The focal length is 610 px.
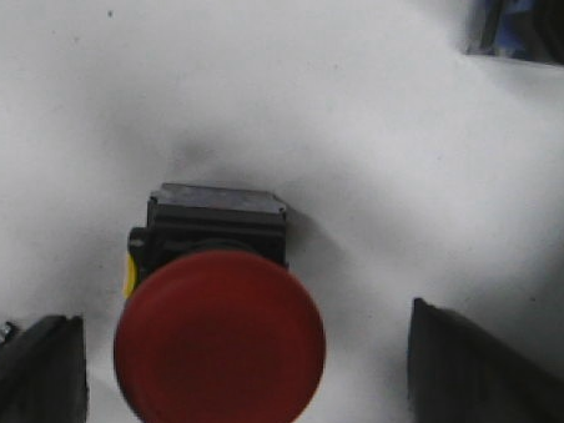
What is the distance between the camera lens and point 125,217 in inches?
6.97

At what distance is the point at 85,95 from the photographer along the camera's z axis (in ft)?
0.547

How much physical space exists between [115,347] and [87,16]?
0.312 ft

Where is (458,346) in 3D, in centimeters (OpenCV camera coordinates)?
(2.8, 2.2, 10.1)

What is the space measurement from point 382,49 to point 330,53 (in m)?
0.015

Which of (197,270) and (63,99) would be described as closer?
(197,270)

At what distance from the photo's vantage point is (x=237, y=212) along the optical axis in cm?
15.2

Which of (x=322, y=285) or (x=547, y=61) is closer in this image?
(x=547, y=61)

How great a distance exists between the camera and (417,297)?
0.637ft

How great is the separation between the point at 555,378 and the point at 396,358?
111 millimetres

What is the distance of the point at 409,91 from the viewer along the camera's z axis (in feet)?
0.582

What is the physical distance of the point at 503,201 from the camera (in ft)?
0.621

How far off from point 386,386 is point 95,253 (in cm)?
10.1

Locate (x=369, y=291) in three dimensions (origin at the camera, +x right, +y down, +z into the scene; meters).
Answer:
(0.027, 0.025, 0.192)

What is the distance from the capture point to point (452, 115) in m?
0.181

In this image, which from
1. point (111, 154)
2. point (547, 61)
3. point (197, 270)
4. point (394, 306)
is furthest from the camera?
point (394, 306)

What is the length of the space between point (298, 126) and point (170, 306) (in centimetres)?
8.5

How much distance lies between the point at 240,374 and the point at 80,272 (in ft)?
0.290

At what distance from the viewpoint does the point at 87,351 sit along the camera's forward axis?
18.6 centimetres

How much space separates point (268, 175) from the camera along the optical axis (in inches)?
7.04

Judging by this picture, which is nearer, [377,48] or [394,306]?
[377,48]

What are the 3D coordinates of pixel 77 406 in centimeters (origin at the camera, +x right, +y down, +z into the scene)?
(-3.7, 3.6, 11.1)

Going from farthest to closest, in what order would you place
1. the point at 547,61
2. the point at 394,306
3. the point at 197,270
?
1. the point at 394,306
2. the point at 547,61
3. the point at 197,270
